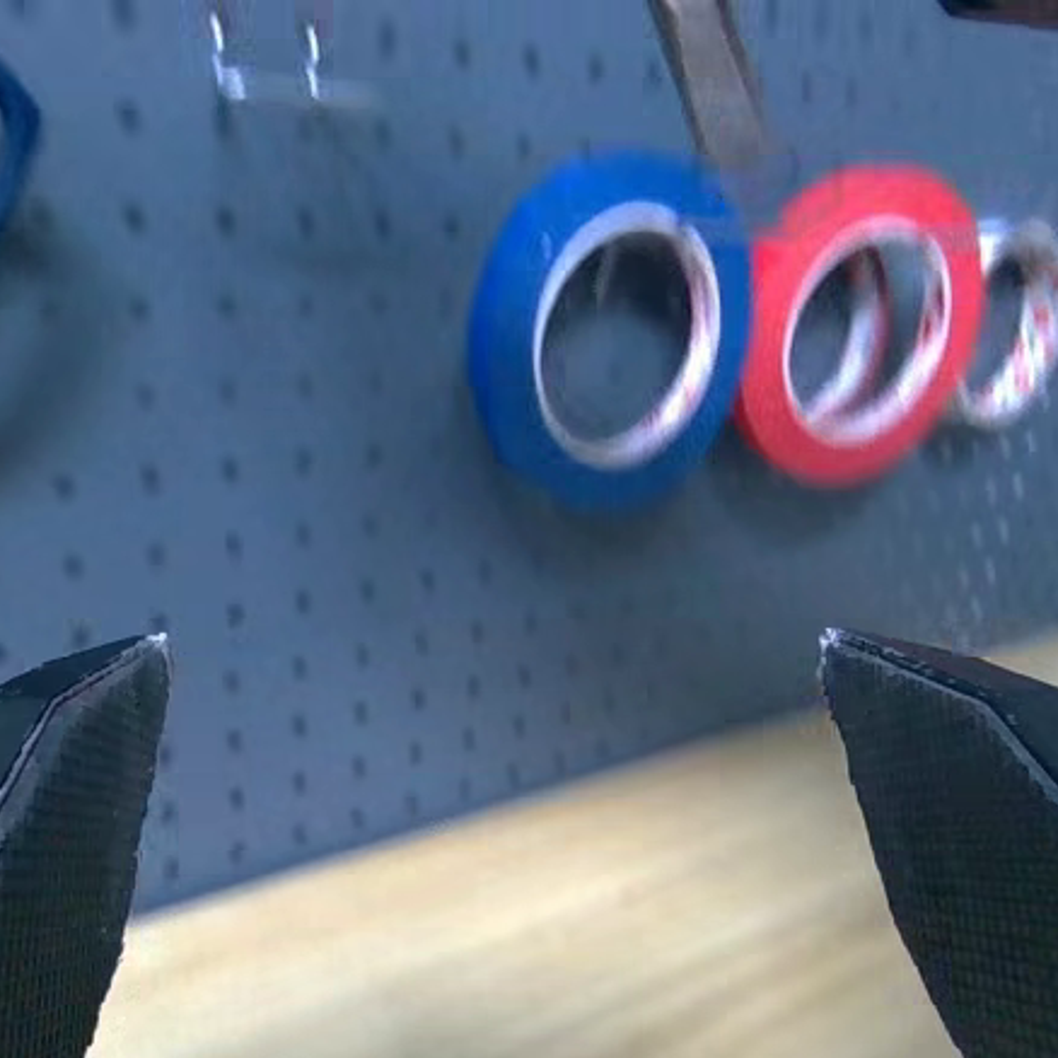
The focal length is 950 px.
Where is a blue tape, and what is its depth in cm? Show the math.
Position in the image: (564, 206)
Edge pixels: (609, 155), (609, 508)
Size in pixels = 508 − 155 = 353 px
Actual size ≈ 11.9 cm
Depth = focal length × actual size / size in pixels = 950 × 11.9 / 353 = 32.0 cm
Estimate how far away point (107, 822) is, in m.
0.085
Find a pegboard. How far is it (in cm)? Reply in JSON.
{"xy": [187, 421], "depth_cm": 28.5}
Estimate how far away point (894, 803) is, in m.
0.090
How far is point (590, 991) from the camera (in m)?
0.316
